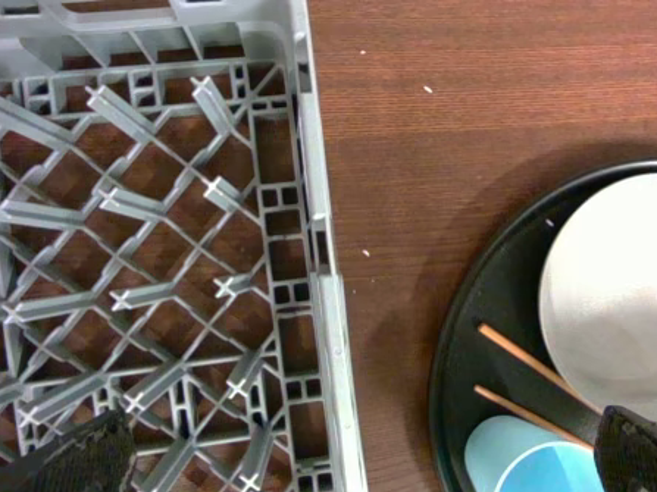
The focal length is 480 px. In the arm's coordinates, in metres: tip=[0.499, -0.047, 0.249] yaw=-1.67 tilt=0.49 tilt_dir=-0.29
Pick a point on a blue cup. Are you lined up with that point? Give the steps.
Blue cup: pixel (532, 470)
Spot straight below the gripper: (336, 336)
Offset right in the image ≈ 0.138 m
Offset up in the image ≈ -0.100 m
Image right, in the arm's axes = (cos(yaw), sin(yaw)) = (cos(-1.67), sin(-1.67)) = (-0.099, -0.995)
Image up, in the arm's axes = (-sin(yaw), cos(yaw)) = (0.995, -0.099)
Move = offset right * image right + offset up * image up = 0.138 * (-0.099, -0.995) + (-0.100) * (0.995, -0.099) = (-0.113, -0.127) m
New position = tip + move = (0.499, -0.047) + (-0.113, -0.127) = (0.386, -0.174) m
Distance to move = sqrt((-0.113)^2 + (-0.127)^2) = 0.170 m
Lined up (within 0.02 m)? 0.170 >= 0.02, so no
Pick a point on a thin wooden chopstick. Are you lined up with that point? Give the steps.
Thin wooden chopstick: pixel (487, 331)
Spot straight below the gripper: (336, 336)
Offset right in the image ≈ 0.114 m
Offset up in the image ≈ -0.009 m
Image right, in the arm's axes = (cos(yaw), sin(yaw)) = (cos(-1.67), sin(-1.67)) = (-0.099, -0.995)
Image up, in the arm's axes = (-sin(yaw), cos(yaw)) = (0.995, -0.099)
Move = offset right * image right + offset up * image up = 0.114 * (-0.099, -0.995) + (-0.009) * (0.995, -0.099) = (-0.020, -0.113) m
New position = tip + move = (0.499, -0.047) + (-0.020, -0.113) = (0.479, -0.160) m
Distance to move = sqrt((-0.020)^2 + (-0.113)^2) = 0.115 m
Lined up (within 0.02 m)? 0.115 >= 0.02, so no
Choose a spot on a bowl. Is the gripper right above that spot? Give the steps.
Bowl: pixel (656, 295)
Spot straight below the gripper: (336, 336)
Offset right in the image ≈ 0.251 m
Offset up in the image ≈ 0.019 m
Image right, in the arm's axes = (cos(yaw), sin(yaw)) = (cos(-1.67), sin(-1.67)) = (-0.099, -0.995)
Image up, in the arm's axes = (-sin(yaw), cos(yaw)) = (0.995, -0.099)
Move = offset right * image right + offset up * image up = 0.251 * (-0.099, -0.995) + 0.019 * (0.995, -0.099) = (-0.006, -0.252) m
New position = tip + move = (0.499, -0.047) + (-0.006, -0.252) = (0.493, -0.299) m
Distance to move = sqrt((-0.006)^2 + (-0.252)^2) = 0.252 m
Lined up (within 0.02 m)? 0.252 >= 0.02, so no
